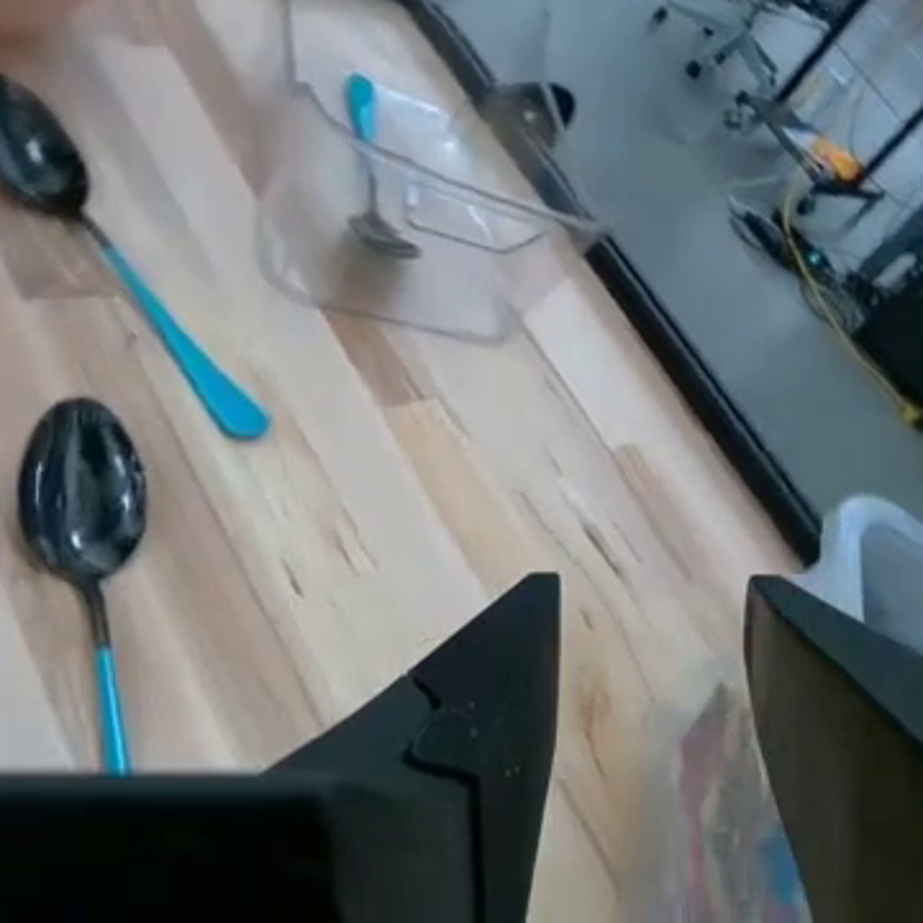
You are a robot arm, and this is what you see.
**Question:** Which side edge of the image, right or left, would the blue handle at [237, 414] reach if pushed sideways along the longest route out?
(1) right (2) left
**Answer:** 1

**Question:** Suppose the photo fades out column by column, beginning on the left. Is the blue handle gone before the middle of the picture?
(1) no (2) yes
**Answer:** 2

